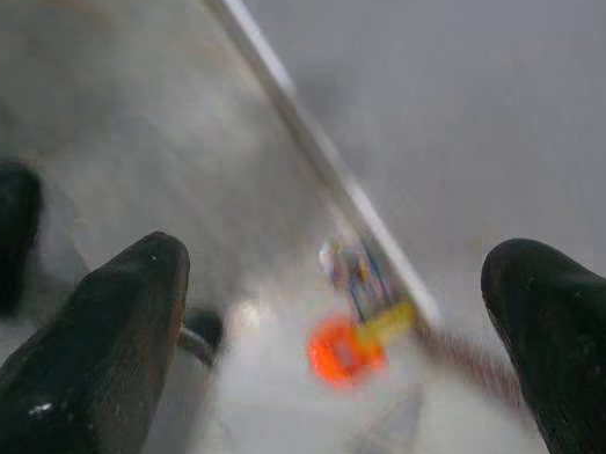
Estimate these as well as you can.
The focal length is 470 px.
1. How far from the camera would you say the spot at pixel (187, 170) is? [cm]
62.7
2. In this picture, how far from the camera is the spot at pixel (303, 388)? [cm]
63.0
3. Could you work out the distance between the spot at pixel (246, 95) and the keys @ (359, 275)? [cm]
28.8
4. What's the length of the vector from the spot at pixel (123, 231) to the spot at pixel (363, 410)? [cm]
40.2
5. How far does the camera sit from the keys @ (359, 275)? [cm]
63.8
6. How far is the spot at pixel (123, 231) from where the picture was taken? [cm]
61.7
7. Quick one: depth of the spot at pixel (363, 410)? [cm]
63.5
